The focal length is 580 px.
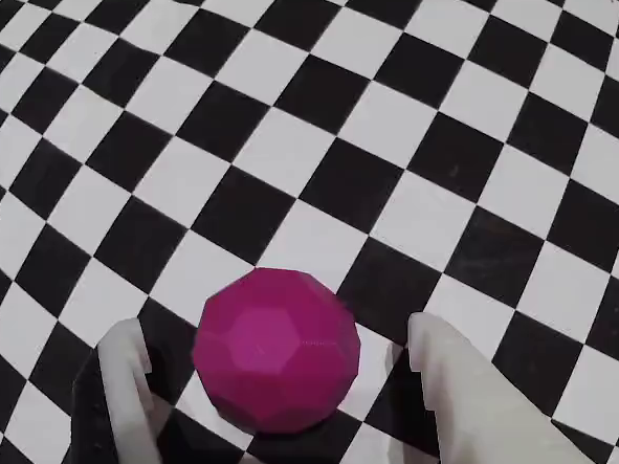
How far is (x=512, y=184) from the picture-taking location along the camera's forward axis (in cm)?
14.0

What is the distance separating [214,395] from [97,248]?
0.059m

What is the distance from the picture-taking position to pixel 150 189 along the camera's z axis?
147mm

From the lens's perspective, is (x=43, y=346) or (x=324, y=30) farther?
(x=324, y=30)

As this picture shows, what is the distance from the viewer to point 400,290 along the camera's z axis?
13.4 cm

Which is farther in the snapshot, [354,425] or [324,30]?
[324,30]

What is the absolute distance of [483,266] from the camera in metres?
0.134

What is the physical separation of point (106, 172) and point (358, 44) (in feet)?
0.263

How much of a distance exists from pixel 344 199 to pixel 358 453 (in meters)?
0.062

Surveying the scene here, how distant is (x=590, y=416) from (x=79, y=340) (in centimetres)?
13.0

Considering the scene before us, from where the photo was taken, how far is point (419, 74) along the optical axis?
0.500 ft

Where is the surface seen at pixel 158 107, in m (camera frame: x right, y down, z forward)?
(-0.044, -0.035, 0.155)

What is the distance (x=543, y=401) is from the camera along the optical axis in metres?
0.121

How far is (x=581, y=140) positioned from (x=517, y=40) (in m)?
0.037

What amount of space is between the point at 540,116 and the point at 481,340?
65 mm

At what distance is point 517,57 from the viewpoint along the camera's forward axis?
0.153m

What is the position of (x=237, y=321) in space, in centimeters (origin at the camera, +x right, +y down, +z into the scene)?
(-1.3, 1.6, 10.4)

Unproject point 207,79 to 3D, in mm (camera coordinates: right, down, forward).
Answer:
(-30, -43, 157)

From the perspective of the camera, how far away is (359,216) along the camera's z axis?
0.461 ft

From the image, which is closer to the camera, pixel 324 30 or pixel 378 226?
pixel 378 226

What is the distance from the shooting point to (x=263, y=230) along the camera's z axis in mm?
141
